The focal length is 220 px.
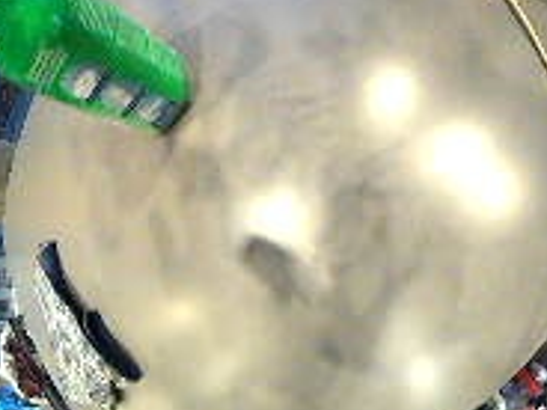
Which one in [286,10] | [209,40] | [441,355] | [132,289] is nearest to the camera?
[441,355]

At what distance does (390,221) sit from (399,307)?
5.5 centimetres

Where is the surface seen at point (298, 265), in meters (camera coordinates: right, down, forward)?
(0.016, 0.039, 0.142)

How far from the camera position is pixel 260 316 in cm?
15.0

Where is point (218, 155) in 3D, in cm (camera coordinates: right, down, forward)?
(-4.2, -3.7, 16.4)

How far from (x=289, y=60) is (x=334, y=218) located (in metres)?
0.12

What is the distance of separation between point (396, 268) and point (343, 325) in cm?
4.9

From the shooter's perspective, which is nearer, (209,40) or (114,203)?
(209,40)

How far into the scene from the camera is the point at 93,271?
0.22 meters

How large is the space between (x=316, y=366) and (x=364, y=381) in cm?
3.6

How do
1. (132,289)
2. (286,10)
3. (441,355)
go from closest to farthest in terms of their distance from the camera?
(441,355) < (286,10) < (132,289)

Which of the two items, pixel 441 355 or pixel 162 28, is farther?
pixel 162 28

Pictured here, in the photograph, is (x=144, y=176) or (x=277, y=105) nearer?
(x=277, y=105)

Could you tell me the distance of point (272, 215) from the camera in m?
0.15

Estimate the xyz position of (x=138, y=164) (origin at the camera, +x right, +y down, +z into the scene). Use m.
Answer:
(-0.132, -0.037, 0.195)

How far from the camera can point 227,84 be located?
0.16 m

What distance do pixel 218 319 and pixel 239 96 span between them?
173mm

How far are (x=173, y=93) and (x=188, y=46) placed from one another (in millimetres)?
82

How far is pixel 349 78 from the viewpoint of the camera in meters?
0.13

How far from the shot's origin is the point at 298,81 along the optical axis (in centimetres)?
14.4

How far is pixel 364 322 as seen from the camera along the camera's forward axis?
0.13 meters

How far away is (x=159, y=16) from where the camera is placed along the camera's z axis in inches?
8.17

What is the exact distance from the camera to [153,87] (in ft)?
0.43
